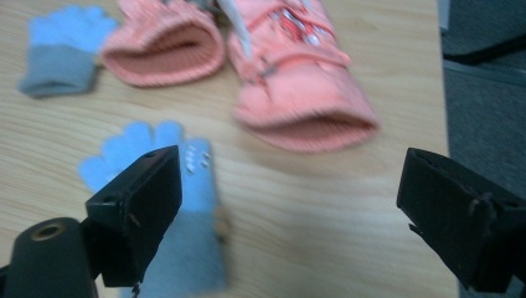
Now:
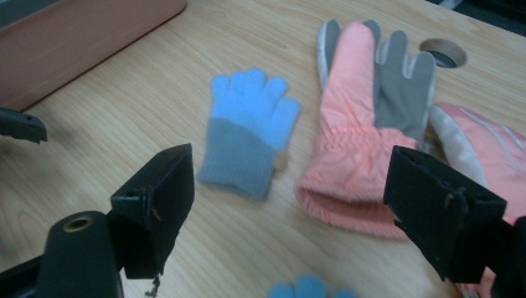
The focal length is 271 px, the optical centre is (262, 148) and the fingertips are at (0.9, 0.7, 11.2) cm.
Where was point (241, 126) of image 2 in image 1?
[59, 45]
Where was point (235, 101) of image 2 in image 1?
[52, 30]
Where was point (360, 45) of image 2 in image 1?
out of view
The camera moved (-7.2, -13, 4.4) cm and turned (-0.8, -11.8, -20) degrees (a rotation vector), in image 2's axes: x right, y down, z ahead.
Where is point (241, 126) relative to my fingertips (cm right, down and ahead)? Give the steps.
Match in image 1: (59, 45)
Lens distortion: small
With the camera's turn undone = (59, 45) rotated by (0.8, 11.8, 20) degrees = (175, 4)
Disparity in y = 4 − 126 = -122 px
Pixels from centre = 4 − 148 = -144 px
Depth = (focal length × move down − pixels from centre × move ahead) ÷ disparity = (271 × (-13) − (-144) × 4.4) ÷ (-122) = (-3523 − (-633.6)) ÷ (-122) = -2889.4 ÷ (-122) = 23.7 cm
Right of the camera = (x − centre x) × depth ÷ focal length = (241 − 262) × 23.7 ÷ 271 = -1.8 cm
Down from the camera = (y − centre y) × depth ÷ focal length = (126 − 148) × 23.7 ÷ 271 = -1.9 cm
Offset = (right, down, depth) − fingertips = (-1.8, -1.9, 23.7) − (0.9, 0.7, 11.2) = (-2.7, -2.6, 12.5) cm
Between the fingers? no
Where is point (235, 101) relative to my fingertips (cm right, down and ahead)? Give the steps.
Match in image 1: (52, 30)
Lens distortion: small
With the camera's turn undone = (52, 30) rotated by (0.8, 11.8, 20) degrees = (174, -11)
Disparity in y = -11 − 101 = -112 px
Pixels from centre = -11 − 148 = -159 px
Depth = (focal length × move down − pixels from centre × move ahead) ÷ disparity = (271 × (-13) − (-159) × 4.4) ÷ (-112) = (-3523 − (-699.6)) ÷ (-112) = -2823.4 ÷ (-112) = 25.2 cm
Right of the camera = (x − centre x) × depth ÷ focal length = (235 − 262) × 25.2 ÷ 271 = -2.5 cm
Down from the camera = (y − centre y) × depth ÷ focal length = (101 − 148) × 25.2 ÷ 271 = -4.4 cm
Offset = (right, down, depth) − fingertips = (-2.5, -4.4, 25.2) − (0.9, 0.7, 11.2) = (-3.4, -5.1, 14.0) cm
Between the fingers? no
